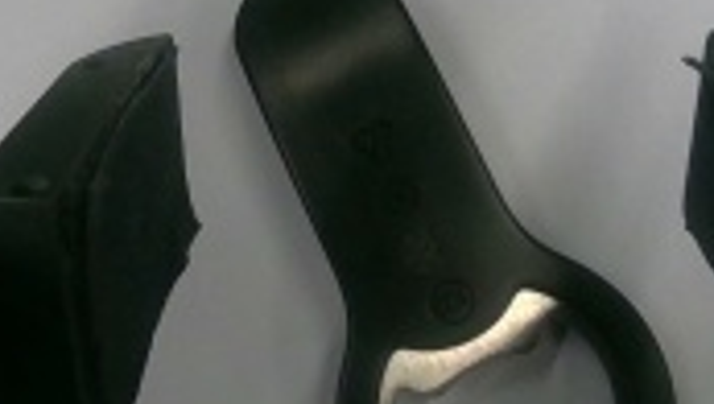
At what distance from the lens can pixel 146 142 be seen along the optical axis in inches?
3.49

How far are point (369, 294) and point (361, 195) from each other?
0.045ft

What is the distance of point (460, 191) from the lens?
126 mm

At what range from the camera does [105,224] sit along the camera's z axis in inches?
3.02

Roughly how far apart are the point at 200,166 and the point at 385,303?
0.127 feet

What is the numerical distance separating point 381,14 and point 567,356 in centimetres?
5.7

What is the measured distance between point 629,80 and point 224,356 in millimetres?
75

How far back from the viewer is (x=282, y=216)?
0.140m

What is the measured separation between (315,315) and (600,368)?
1.66 inches

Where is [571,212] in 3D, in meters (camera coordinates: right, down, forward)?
(0.032, 0.001, 0.135)

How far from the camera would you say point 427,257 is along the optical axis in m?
0.125

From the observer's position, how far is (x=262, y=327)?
0.138 m

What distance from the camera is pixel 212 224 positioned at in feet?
0.462

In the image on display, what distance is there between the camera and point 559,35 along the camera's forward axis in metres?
0.139

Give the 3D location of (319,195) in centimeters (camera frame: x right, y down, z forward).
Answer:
(-0.5, -0.1, 12.7)

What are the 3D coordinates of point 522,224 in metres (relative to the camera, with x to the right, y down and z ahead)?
(0.025, 0.003, 0.135)

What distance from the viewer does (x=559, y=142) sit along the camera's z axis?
0.136m

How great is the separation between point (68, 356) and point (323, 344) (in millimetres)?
66
